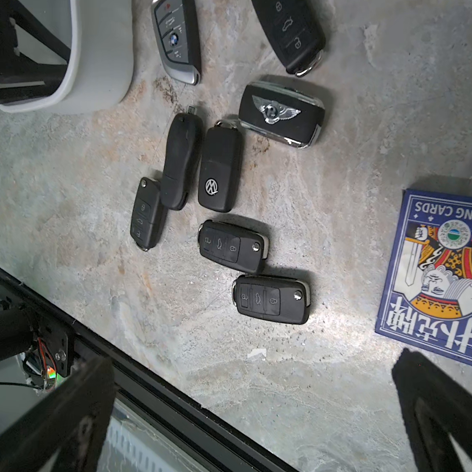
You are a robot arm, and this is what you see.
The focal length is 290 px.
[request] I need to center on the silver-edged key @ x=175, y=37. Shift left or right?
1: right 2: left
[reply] 2: left
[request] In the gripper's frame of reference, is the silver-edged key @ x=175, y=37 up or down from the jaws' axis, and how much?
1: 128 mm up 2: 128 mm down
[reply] 1: 128 mm up
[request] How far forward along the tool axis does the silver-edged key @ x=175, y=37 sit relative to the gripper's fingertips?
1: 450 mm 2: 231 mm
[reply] 2: 231 mm
